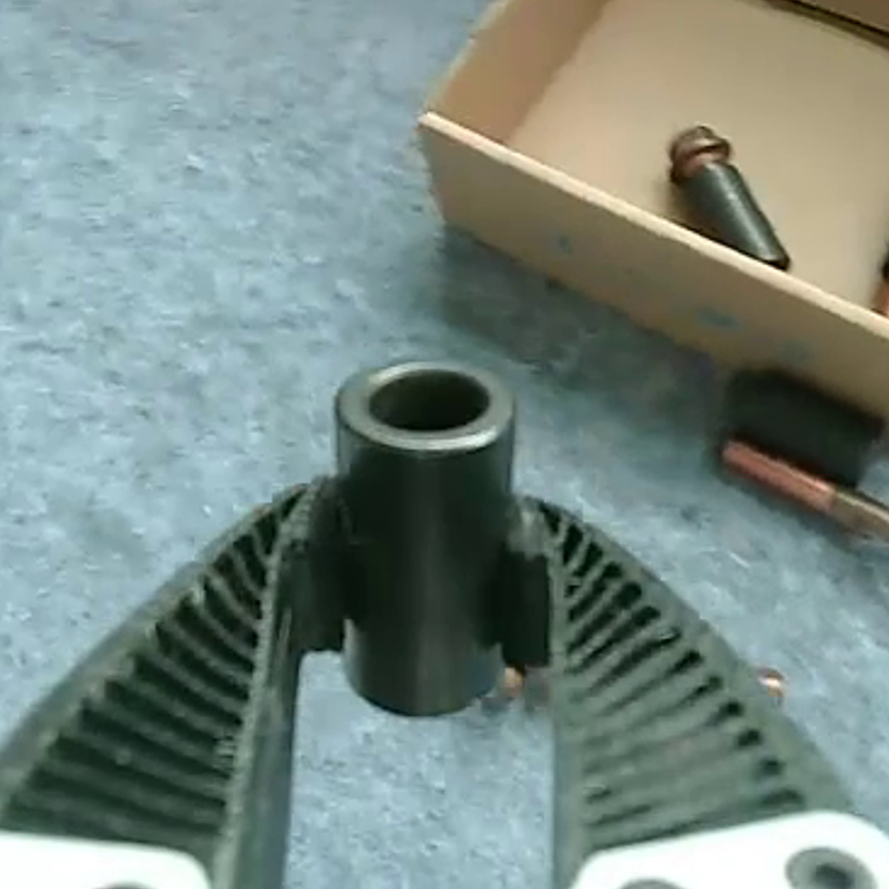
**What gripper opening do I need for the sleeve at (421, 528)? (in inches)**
roughly 0.9 inches

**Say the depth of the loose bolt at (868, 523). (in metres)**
I'd say 0.269 metres.

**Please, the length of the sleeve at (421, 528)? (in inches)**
1.5 inches.

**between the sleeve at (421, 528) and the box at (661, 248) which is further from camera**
The box, by depth.

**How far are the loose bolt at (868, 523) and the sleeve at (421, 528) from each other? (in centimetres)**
Looks like 19.3 centimetres.

